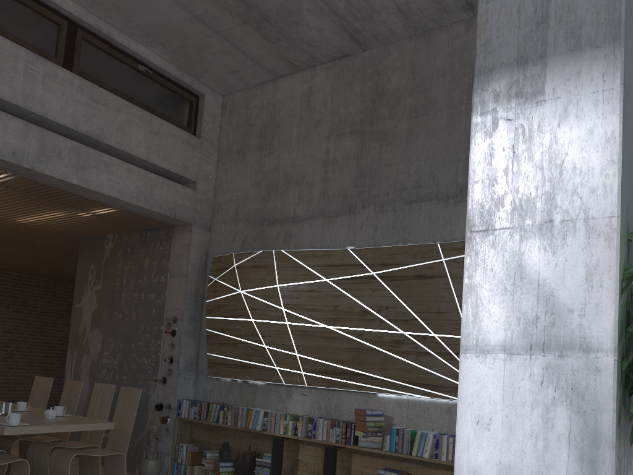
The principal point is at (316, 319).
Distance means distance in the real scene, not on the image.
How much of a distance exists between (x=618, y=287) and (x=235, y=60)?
6208 millimetres

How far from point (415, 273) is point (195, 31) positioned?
11.9 ft

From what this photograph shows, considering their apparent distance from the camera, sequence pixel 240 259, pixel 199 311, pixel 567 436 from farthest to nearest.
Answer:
pixel 199 311 → pixel 240 259 → pixel 567 436

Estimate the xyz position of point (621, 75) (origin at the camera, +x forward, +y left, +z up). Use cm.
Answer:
(143, -80, 64)

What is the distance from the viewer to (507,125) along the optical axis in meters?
1.59

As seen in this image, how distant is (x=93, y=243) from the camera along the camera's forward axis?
8.20 m

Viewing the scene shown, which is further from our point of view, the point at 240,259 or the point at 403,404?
the point at 240,259

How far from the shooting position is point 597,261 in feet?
4.62

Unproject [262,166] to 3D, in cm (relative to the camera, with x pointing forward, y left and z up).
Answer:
(683, 68, 193)

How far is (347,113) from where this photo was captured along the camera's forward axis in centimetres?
616

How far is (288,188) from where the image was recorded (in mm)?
6538

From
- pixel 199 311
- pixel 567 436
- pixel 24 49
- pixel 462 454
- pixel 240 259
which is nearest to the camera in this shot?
pixel 567 436

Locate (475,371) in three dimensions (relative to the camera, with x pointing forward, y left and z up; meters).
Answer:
(1.56, -0.46, -0.15)

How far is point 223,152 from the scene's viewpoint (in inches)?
286

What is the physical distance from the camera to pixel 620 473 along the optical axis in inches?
56.9

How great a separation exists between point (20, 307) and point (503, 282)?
1370cm

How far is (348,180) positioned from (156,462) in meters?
4.04

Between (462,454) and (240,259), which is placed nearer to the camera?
(462,454)

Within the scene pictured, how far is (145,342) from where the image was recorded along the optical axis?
7.23 metres

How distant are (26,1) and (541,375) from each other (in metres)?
6.12

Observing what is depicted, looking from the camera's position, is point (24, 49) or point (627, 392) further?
point (24, 49)

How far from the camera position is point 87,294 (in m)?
8.14

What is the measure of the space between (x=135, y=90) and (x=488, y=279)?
6.06 m
